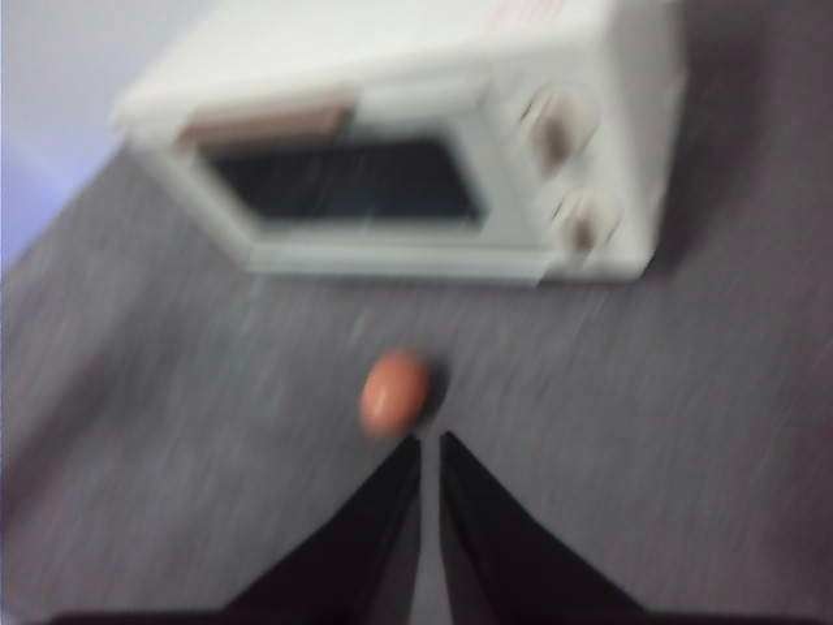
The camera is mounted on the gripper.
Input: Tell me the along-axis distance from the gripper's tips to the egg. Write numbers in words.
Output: Twenty-three centimetres.
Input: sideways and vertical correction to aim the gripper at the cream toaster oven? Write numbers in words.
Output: Right: three centimetres, up: four centimetres.
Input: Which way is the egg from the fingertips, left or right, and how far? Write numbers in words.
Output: Left: two centimetres.
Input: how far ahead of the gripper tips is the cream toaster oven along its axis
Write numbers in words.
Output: Twenty-five centimetres.
